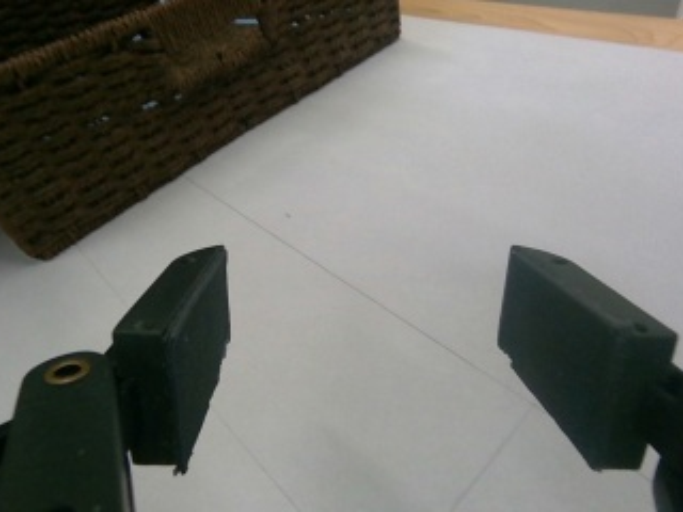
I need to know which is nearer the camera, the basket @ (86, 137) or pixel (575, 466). pixel (575, 466)
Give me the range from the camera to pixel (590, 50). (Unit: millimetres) 363 millimetres
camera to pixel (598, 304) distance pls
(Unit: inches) 3.0 inches
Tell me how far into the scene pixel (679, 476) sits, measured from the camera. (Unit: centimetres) 6.4 centimetres
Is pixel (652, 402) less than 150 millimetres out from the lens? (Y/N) Y
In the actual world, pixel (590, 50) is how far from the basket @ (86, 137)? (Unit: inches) 14.7 inches
